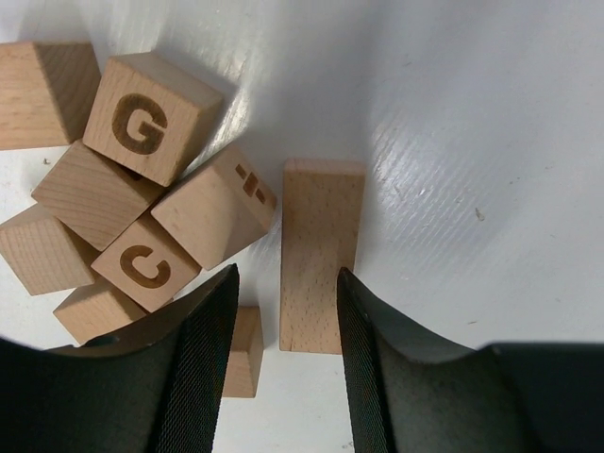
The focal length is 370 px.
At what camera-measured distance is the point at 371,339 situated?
0.080 metres

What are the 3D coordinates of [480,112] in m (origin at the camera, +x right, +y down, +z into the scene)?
(0.065, -0.042, 0.133)

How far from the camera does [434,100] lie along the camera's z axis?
13.2 centimetres

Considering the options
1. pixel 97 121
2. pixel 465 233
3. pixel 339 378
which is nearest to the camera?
pixel 97 121

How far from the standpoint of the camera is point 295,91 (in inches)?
5.23

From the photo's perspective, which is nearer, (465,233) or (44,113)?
(44,113)

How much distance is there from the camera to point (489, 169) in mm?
142

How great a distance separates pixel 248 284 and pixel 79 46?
11.3 centimetres

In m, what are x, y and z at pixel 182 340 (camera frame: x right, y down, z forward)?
(-0.027, 0.025, 0.083)

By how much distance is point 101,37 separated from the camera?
128 mm

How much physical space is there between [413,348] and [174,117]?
0.091 meters

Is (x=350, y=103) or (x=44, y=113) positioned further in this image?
(x=350, y=103)

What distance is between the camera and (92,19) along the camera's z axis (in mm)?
125

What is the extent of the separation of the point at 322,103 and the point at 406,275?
8.4 cm

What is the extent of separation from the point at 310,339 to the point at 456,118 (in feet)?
0.337

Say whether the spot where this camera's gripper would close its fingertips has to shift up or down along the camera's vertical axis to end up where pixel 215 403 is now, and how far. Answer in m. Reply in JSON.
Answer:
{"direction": "down", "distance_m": 0.036}

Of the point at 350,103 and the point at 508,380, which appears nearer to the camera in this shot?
the point at 508,380

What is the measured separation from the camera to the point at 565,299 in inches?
6.63

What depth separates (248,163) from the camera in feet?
0.472

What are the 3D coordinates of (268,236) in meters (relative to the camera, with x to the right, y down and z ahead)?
(-0.014, 0.003, 0.161)

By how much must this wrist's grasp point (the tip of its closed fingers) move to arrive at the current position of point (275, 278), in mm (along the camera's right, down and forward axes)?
(-6, 5, 22)

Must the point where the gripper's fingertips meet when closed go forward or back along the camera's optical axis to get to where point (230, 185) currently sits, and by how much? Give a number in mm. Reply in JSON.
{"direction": "back", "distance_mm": 28}

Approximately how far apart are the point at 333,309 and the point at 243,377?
51mm

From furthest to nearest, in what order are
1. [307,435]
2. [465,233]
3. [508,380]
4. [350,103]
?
[307,435] → [465,233] → [350,103] → [508,380]

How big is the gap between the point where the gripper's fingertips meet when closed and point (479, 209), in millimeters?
83

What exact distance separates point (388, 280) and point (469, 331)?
0.052m

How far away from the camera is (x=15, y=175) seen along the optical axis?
0.154 meters
